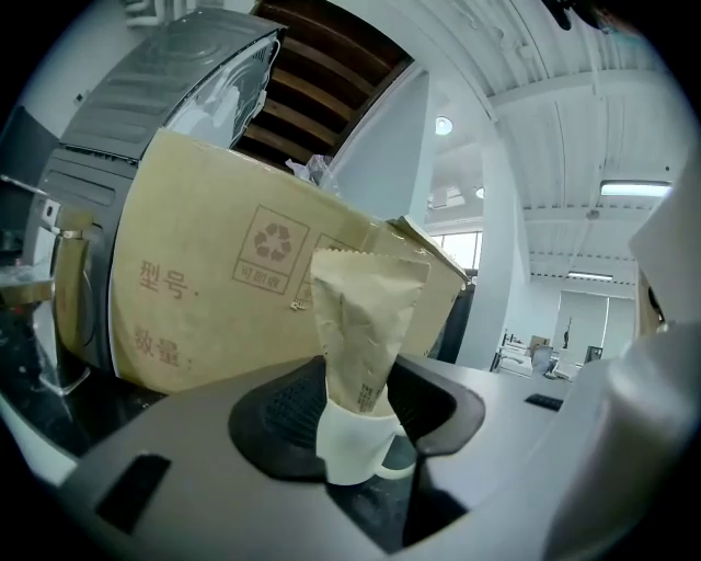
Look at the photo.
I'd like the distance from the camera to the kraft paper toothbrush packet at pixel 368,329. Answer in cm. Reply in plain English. That's 7.6 cm.
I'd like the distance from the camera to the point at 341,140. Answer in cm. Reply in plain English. That's 124.3 cm.
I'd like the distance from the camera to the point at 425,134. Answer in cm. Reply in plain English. That's 61.0 cm.
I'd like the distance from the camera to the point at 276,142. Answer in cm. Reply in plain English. That's 121.7 cm.
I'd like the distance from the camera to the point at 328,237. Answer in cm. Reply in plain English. That's 16.2 cm.
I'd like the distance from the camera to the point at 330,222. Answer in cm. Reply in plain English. That's 15.9 cm.
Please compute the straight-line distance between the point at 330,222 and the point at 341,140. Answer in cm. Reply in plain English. About 160.5 cm.
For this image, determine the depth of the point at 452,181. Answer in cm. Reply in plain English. Looks like 225.9 cm.
